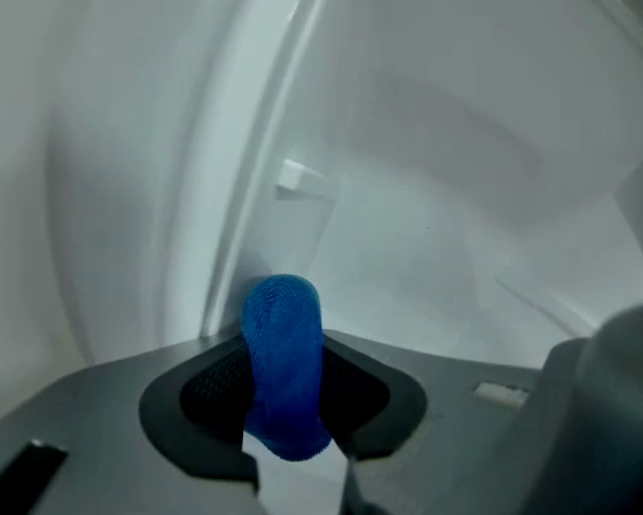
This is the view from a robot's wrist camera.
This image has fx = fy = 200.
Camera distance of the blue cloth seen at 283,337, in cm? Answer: 9.0
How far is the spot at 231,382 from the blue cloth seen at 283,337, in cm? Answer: 3.1
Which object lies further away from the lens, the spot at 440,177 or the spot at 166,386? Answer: spot at 440,177
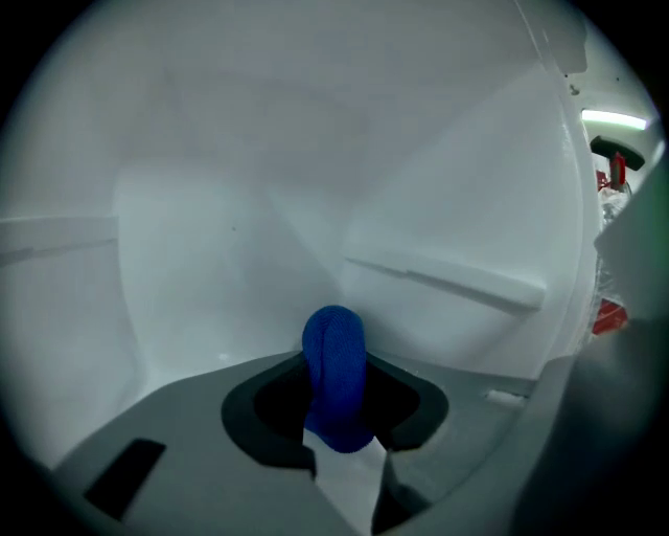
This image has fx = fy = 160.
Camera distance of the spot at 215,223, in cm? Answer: 9.4
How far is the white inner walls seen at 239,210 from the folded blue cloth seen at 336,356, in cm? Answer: 11.7
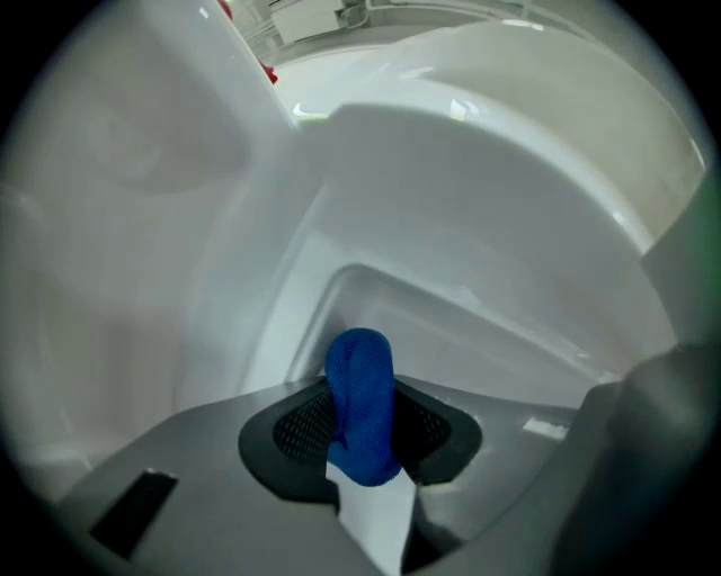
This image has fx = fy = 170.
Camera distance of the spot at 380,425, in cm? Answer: 7.4
